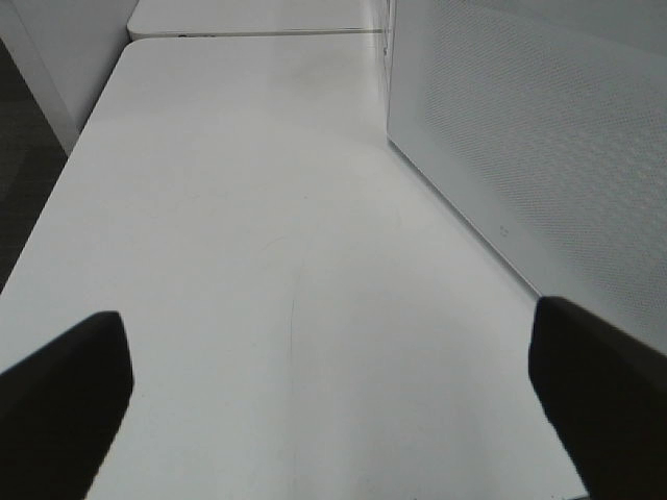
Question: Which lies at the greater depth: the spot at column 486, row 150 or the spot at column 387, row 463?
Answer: the spot at column 486, row 150

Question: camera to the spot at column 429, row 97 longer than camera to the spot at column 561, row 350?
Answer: yes

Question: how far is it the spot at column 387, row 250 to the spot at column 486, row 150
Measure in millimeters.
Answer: My estimate is 121 mm.

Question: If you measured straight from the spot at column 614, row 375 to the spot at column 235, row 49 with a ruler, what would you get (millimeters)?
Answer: It's about 693 mm.

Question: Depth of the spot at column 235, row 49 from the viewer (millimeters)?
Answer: Around 704 mm.

